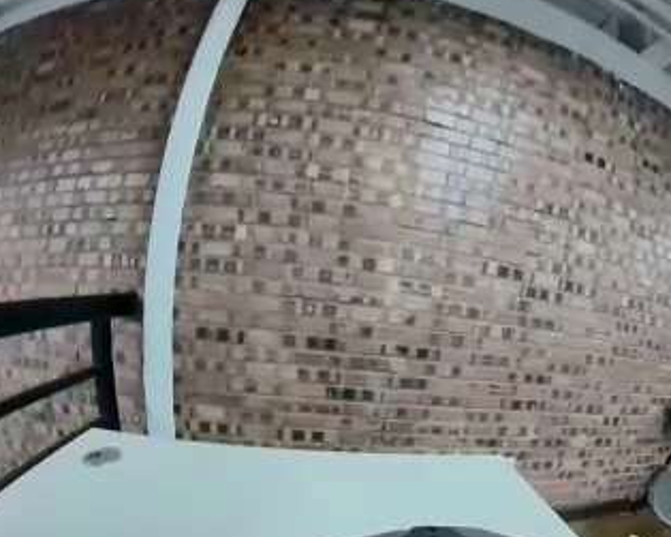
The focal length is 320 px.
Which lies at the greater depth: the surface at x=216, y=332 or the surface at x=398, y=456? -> Between the surface at x=216, y=332 and the surface at x=398, y=456, the greater distance from the camera belongs to the surface at x=216, y=332.
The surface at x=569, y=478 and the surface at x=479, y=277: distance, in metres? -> From the surface at x=569, y=478 to the surface at x=479, y=277 it is 1.131 m.
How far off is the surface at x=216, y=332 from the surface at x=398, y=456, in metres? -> Between the surface at x=398, y=456 and the surface at x=216, y=332, the distance is 0.889 m.
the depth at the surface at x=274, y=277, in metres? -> The depth of the surface at x=274, y=277 is 1.199 m.
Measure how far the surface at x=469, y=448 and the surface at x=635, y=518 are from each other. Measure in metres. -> A string stretched from the surface at x=469, y=448 to the surface at x=635, y=518 would measure 1.265 m.
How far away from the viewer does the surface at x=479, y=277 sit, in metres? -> The image puts the surface at x=479, y=277 at a depth of 1.168 m.
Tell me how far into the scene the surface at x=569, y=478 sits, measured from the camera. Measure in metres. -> The surface at x=569, y=478 sits 1.056 m from the camera.
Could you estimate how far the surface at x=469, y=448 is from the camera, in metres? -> From the viewpoint of this photo, the surface at x=469, y=448 is 1.106 m away.
